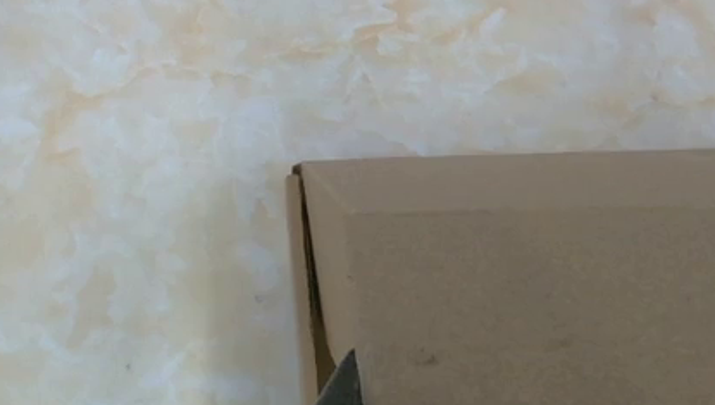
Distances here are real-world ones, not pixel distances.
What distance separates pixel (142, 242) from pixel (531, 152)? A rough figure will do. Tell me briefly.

approx 19cm

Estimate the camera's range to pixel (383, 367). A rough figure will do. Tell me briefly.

Approximately 10cm.

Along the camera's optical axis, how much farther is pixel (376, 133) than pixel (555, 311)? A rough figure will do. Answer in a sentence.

Pixel (376, 133) is farther by 26cm.

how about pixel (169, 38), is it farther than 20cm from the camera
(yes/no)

yes

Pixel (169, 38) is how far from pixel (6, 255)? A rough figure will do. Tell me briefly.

About 13cm.

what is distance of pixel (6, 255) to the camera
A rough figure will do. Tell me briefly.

Depth: 33cm.

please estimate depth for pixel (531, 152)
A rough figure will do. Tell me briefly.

Roughly 37cm from the viewpoint.

